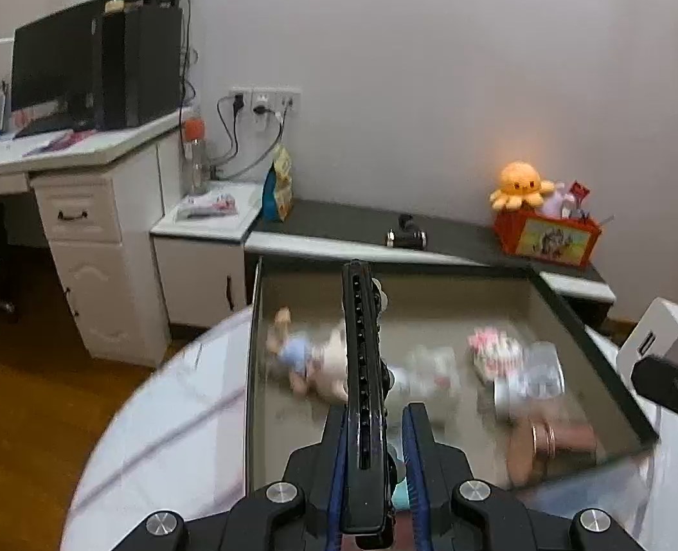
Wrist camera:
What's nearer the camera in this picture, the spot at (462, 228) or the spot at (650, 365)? spot at (650, 365)
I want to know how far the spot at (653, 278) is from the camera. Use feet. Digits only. 4.5
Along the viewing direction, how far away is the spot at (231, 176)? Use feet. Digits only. 4.5
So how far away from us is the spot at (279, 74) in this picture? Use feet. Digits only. 3.9
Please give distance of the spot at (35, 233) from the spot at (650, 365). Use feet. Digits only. 7.4
